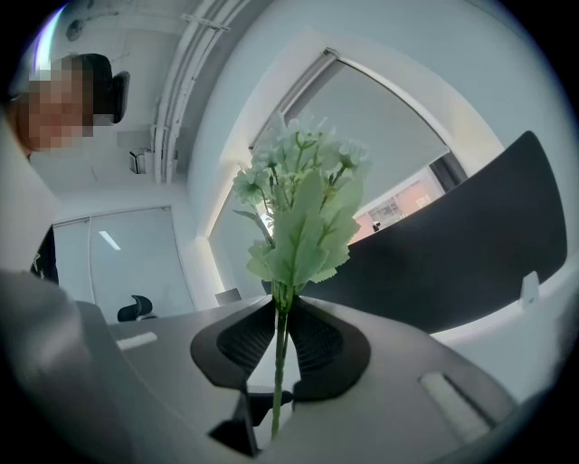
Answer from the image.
Which one is more distant from the lens: point x=384, y=268 or point x=383, y=187? Point x=383, y=187
How far does the camera sit from point x=316, y=319? Answer in inches. 2.8 in
Estimate the camera's range to point x=315, y=313. Answer in inches. 2.9 in
Estimate the camera's range to point x=182, y=153. Answer in inches. 64.3 in
How far into the scene is point x=382, y=213, counting from the camera? Answer in inches. 17.1 in
Distance of point x=294, y=224 from the lens? Answer in inches. 3.5 in
Give me the direct distance from point x=294, y=224 to point x=383, y=187. Answer in inches. 17.8 in
How far are point x=316, y=319 and point x=384, y=268 from each other? Answer in inches. 7.8 in
